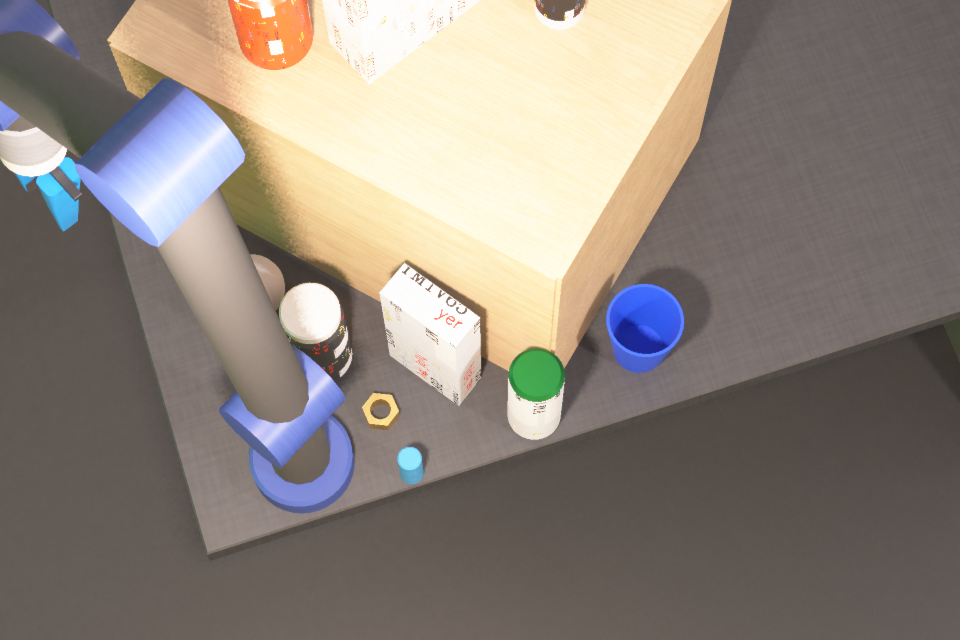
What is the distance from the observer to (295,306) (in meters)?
1.768

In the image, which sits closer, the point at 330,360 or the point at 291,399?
the point at 291,399

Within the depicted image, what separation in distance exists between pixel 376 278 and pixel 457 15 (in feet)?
0.999

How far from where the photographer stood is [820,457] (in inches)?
106.31

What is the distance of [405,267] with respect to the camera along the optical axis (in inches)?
68.08

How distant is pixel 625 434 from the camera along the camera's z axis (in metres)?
2.714

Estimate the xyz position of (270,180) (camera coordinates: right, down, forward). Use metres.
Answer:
(-0.197, -0.131, 1.758)

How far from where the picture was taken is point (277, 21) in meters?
1.572

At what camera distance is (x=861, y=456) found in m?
2.700

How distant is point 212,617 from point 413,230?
112.8 centimetres

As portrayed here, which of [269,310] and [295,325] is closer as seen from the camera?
[269,310]

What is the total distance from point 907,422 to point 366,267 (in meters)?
1.165

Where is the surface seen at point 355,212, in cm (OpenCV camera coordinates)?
(-11.4, -9.8, 170.8)

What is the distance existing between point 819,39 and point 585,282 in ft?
1.556

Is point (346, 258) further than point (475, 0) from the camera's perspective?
Yes

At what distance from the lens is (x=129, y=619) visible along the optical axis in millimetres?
2628

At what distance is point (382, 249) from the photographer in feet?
5.774
